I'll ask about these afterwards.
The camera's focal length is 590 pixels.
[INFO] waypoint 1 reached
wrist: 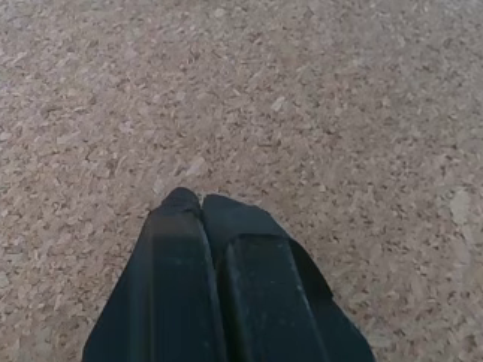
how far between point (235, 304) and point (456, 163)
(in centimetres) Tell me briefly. Somewhere around 7.4 cm.
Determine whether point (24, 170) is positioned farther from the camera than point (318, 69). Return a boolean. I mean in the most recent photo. false
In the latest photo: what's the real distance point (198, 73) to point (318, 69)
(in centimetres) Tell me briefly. roughly 2.8 cm
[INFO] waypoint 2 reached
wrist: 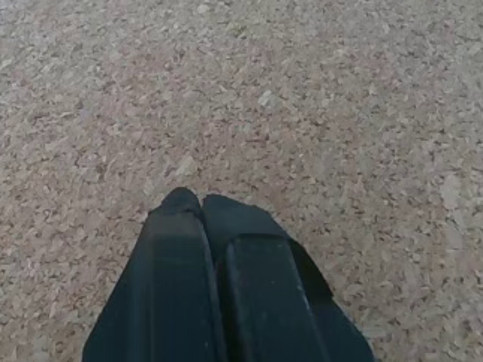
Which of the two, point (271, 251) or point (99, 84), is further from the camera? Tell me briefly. I'd go with point (99, 84).
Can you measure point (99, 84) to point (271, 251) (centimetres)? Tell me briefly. ~7.6 cm
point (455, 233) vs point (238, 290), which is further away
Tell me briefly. The more distant is point (455, 233).
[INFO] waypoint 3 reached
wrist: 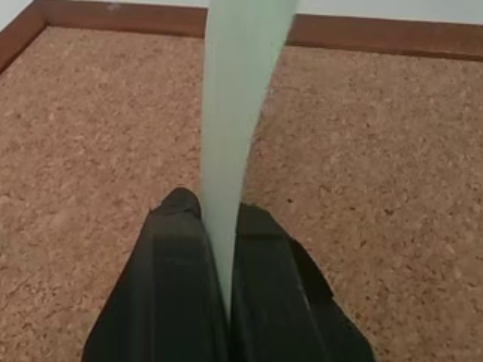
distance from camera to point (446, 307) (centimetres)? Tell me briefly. About 13.6 cm.
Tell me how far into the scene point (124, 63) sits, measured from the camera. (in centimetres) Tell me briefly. 21.9 cm, roughly.
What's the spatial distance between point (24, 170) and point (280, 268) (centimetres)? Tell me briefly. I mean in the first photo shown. Looks like 6.6 cm.
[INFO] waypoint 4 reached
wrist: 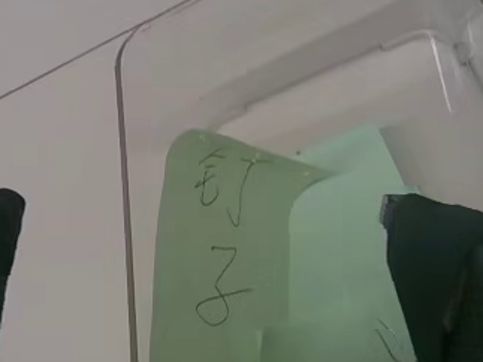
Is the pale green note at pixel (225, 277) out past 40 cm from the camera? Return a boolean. false
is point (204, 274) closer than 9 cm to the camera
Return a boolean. false
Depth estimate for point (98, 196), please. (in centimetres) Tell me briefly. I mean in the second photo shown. 11.5 cm from the camera.
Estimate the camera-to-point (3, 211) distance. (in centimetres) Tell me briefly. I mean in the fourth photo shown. 9.0 cm from the camera.
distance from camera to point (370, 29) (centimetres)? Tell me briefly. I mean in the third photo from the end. 14.9 cm or so.
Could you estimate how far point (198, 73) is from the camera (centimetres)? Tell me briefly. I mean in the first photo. It's roughly 14.0 cm from the lens.
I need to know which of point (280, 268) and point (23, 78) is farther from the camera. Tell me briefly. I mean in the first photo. Point (23, 78) is the more distant one.
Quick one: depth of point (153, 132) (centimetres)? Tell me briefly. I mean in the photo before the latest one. It's roughly 18.7 cm from the lens.
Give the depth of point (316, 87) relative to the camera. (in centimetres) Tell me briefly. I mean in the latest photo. The camera is 23.3 cm from point (316, 87).
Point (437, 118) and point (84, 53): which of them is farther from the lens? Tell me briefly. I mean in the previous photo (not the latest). I'd go with point (84, 53).
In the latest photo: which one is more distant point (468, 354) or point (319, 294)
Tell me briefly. My answer is point (319, 294).
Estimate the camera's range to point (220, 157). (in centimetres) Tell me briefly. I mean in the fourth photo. Roughly 18.6 cm from the viewpoint.
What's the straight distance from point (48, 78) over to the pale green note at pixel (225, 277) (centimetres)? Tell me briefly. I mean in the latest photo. Approximately 18.5 cm.
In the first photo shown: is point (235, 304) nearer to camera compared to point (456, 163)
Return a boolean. true
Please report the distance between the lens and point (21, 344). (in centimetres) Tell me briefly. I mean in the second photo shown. The depth is 9.5 cm.
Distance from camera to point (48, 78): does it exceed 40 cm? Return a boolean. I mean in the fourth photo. false
